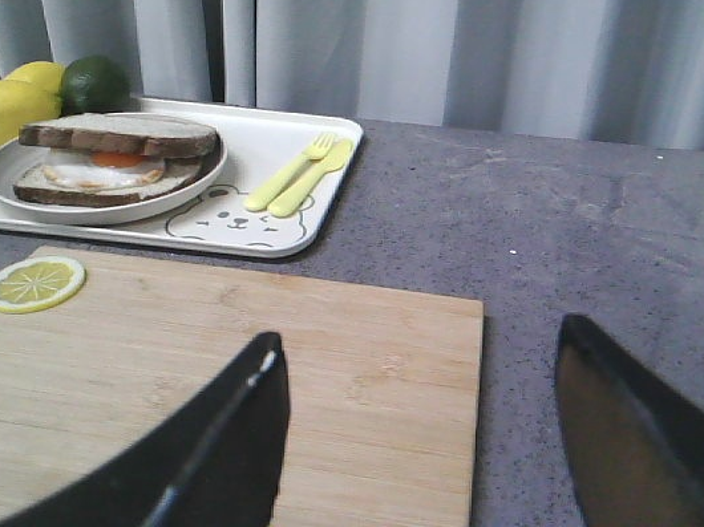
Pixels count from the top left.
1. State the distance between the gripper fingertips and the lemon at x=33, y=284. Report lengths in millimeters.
414
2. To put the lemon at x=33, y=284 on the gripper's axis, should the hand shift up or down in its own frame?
down
